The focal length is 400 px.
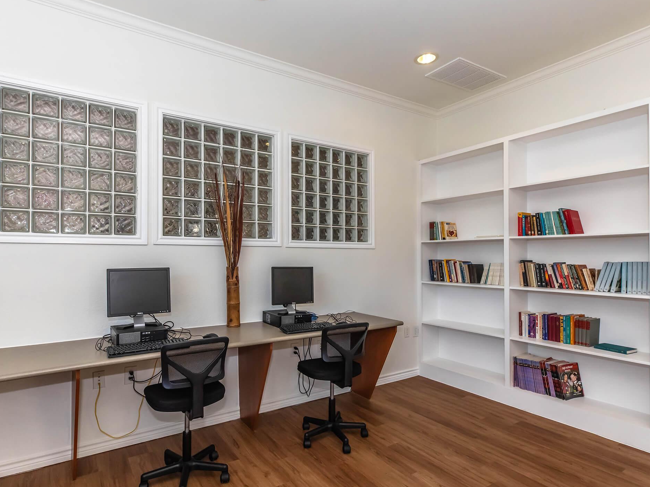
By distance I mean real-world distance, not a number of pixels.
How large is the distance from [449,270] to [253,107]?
264cm

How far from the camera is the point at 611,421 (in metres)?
3.07

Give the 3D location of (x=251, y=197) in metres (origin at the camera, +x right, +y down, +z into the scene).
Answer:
(-0.65, -0.40, 3.53)

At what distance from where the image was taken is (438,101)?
15.4 feet

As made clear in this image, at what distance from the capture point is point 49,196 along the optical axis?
2.68 meters

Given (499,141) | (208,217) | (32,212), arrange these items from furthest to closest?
(499,141) > (208,217) > (32,212)

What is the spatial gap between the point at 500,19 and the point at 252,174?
7.43 feet

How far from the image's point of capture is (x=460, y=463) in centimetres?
269

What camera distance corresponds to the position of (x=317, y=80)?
397 centimetres

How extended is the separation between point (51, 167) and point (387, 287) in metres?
3.24

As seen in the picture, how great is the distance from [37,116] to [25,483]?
234 centimetres

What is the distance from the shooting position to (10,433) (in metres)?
2.47

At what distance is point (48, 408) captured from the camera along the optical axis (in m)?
2.59

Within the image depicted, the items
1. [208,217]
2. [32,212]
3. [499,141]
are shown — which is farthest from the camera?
[499,141]

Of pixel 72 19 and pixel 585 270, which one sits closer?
pixel 72 19

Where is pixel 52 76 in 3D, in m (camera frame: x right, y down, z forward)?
(-1.85, -1.13, 2.69)

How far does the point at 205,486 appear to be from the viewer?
239 cm

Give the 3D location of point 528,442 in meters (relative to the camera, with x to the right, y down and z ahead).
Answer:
(1.53, 1.50, 3.01)

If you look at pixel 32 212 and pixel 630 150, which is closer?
pixel 32 212

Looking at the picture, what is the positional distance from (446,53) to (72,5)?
2.92m

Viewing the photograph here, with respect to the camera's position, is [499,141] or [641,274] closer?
[641,274]

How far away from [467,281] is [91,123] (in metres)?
3.69

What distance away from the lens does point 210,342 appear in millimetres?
2298
